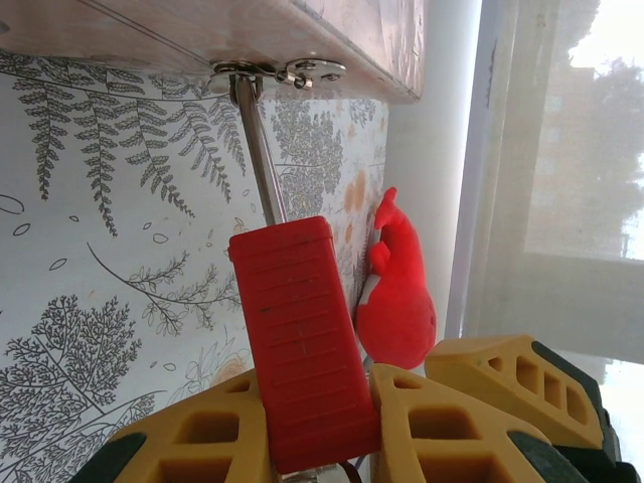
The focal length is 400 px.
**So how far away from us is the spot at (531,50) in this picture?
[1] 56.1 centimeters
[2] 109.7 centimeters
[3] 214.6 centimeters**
1

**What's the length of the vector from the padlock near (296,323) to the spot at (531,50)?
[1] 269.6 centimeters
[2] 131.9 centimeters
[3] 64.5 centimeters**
3

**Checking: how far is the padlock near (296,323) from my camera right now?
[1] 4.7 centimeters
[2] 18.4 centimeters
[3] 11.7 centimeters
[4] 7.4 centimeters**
4

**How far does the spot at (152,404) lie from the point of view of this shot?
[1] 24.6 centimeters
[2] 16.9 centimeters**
2

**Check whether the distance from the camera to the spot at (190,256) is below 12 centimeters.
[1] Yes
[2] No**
2

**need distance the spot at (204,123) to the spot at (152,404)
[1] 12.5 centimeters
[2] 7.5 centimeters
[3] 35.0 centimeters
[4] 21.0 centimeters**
1

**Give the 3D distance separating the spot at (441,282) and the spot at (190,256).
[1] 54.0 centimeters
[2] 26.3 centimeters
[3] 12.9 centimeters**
1

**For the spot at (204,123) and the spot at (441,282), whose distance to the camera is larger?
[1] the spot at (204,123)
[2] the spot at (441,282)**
2

